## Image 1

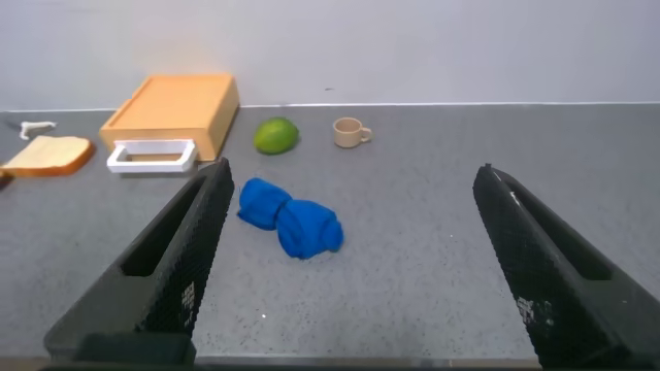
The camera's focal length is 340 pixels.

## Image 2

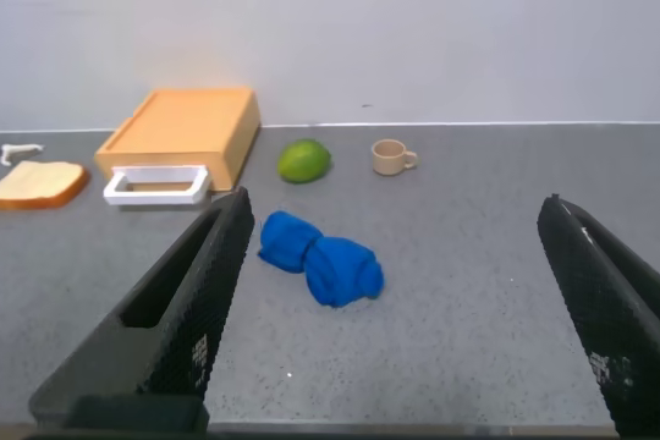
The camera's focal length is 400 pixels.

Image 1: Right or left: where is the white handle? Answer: Left.
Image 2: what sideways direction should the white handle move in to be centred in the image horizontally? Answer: Right.
